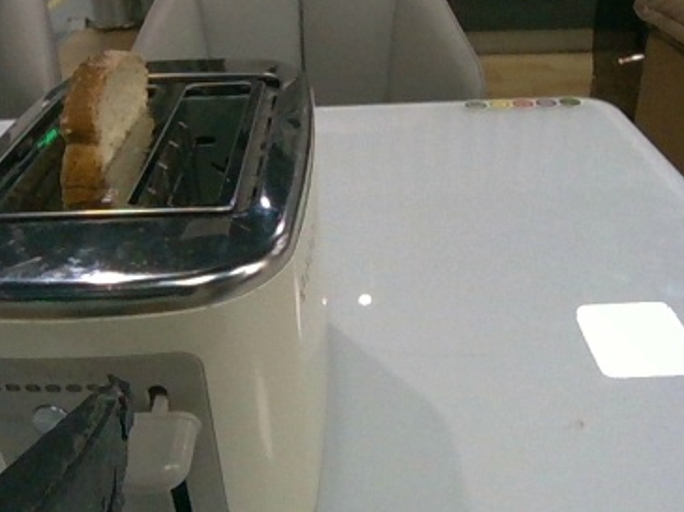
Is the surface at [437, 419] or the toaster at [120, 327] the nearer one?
That would be the toaster at [120, 327].
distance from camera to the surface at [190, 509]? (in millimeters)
About 308 millimeters.
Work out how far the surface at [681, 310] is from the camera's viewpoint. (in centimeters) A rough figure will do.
54 centimeters from the camera.
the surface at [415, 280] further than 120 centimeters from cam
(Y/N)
N
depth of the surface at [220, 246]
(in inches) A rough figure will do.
Maybe 11 inches.
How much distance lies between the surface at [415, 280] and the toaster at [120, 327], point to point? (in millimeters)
It's about 350 millimeters.
